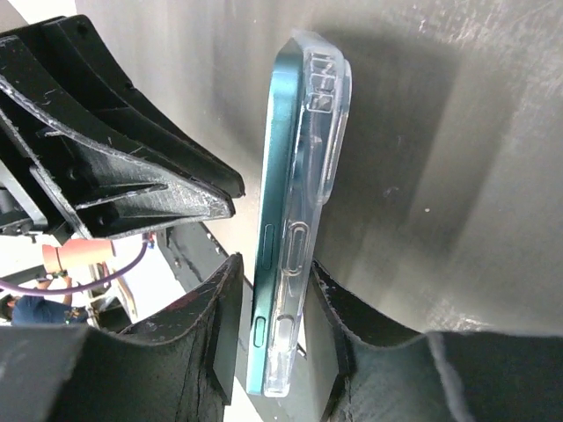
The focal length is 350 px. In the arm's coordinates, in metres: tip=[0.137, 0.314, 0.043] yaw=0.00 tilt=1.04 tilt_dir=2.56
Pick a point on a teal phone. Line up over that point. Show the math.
Teal phone: at (280, 211)
Going straight down, the gripper lands at: (329, 241)
Offset right in the picture: about 0.025 m (as if seen from straight overhead; perspective puts the point's pixel left of the landing spot)
Offset up in the picture: about 0.034 m
Picture right, in the arm's axes = (cos(yaw), sin(yaw)) = (cos(0.00), sin(0.00)) = (1.000, 0.000)
Picture up, in the arm's axes = (-sin(yaw), cos(yaw)) = (0.000, 1.000)
Move = offset right * picture right + offset up * picture up = 0.025 * (1.000, 0.000) + 0.034 * (0.000, 1.000) = (0.025, 0.034) m
Target = tip + move = (0.137, 0.314) + (0.025, 0.034) = (0.162, 0.348) m
Length of the move = sqrt(0.025^2 + 0.034^2) = 0.042 m
Already lined up (within 0.02 m)? 0.042 >= 0.02, so no
